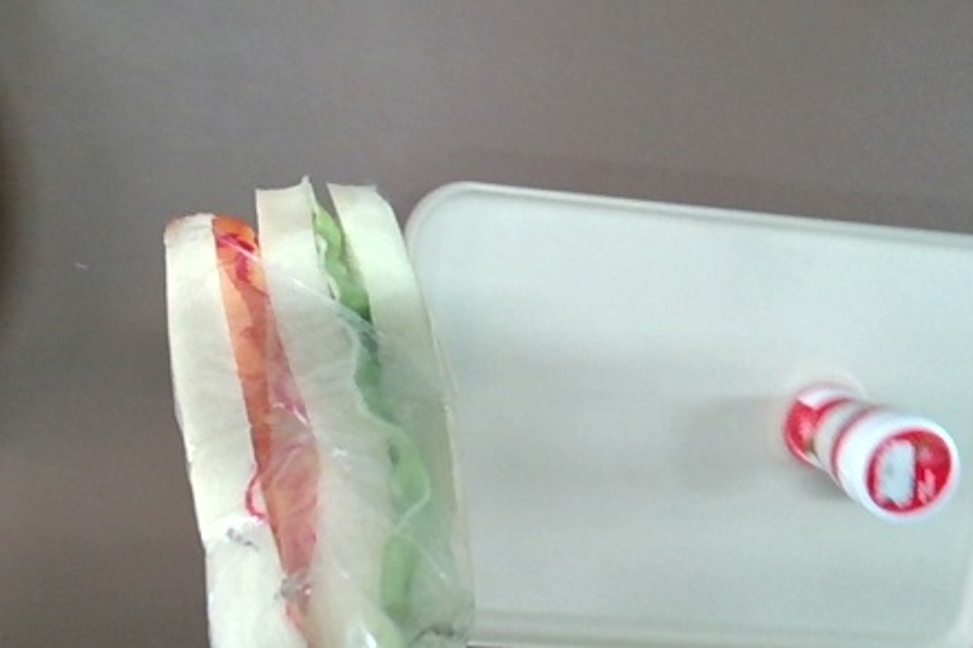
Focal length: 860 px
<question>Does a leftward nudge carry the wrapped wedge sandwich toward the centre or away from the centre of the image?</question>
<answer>Away from the centre</answer>
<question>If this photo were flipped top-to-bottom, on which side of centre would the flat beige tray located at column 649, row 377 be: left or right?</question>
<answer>Right</answer>
